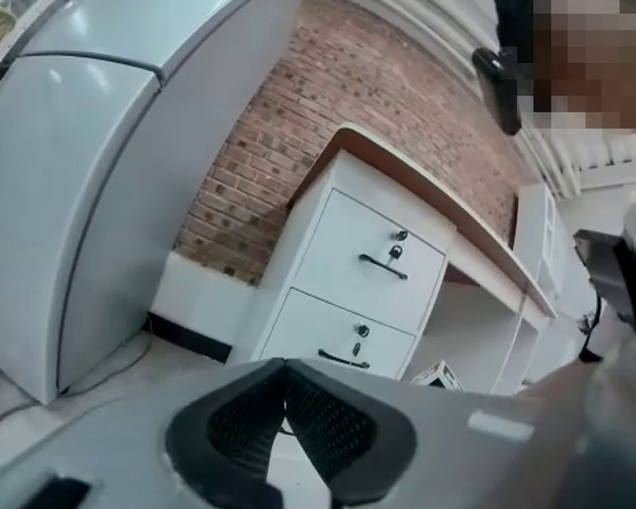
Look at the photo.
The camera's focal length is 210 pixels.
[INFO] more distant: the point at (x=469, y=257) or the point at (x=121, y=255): the point at (x=469, y=257)
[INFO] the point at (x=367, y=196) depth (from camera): 37.8 cm
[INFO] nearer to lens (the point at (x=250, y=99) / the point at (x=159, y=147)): the point at (x=159, y=147)
